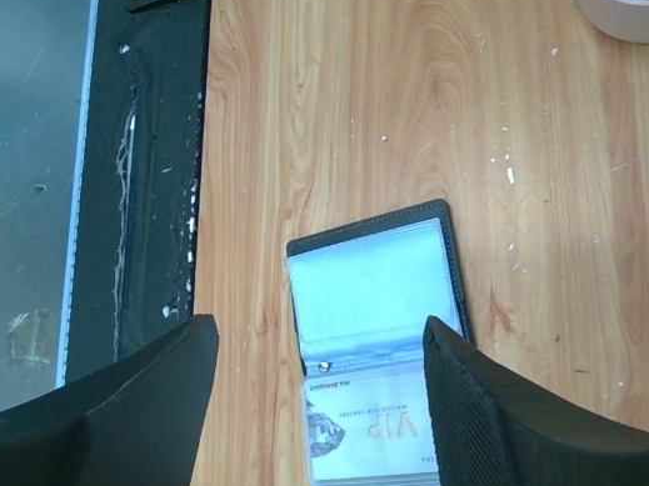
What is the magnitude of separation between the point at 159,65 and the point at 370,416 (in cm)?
31.0

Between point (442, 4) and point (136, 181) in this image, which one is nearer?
point (442, 4)

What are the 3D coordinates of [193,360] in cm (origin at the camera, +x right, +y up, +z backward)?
(-3.1, -2.8, -12.6)

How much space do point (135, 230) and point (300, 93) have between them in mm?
162

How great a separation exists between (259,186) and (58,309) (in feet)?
0.664

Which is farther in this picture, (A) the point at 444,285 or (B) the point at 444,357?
(A) the point at 444,285

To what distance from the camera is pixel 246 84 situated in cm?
38.1

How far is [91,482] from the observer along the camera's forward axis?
7.5 centimetres

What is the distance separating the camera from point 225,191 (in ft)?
1.223

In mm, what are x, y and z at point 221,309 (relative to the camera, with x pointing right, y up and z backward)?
(-68, -44, -357)

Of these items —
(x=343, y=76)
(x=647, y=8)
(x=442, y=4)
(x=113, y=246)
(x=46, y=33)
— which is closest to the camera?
(x=647, y=8)

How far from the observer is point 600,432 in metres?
0.070

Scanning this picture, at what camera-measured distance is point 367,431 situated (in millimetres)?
279

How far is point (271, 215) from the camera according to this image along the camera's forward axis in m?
0.351

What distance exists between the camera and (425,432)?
0.265m

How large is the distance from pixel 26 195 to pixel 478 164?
0.387 meters

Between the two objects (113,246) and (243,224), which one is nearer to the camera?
(243,224)

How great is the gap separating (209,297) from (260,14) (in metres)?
0.203

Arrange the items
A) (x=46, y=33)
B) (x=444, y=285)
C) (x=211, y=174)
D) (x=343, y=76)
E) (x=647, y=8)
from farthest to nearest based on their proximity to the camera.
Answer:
(x=46, y=33), (x=211, y=174), (x=343, y=76), (x=444, y=285), (x=647, y=8)

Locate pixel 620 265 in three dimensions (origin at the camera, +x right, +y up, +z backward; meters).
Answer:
(0.142, -0.011, -0.253)

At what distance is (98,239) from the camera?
42.0cm

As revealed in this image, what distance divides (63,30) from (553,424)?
0.537m

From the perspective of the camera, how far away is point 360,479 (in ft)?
0.903
